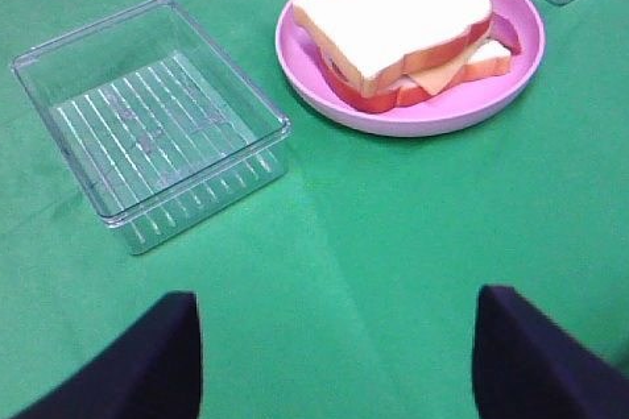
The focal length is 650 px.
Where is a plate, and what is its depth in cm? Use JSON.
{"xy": [470, 103], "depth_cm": 49.8}
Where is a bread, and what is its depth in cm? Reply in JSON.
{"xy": [396, 21], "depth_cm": 49.0}
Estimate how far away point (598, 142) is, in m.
0.47
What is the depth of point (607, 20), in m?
0.56
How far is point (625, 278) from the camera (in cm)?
40.0
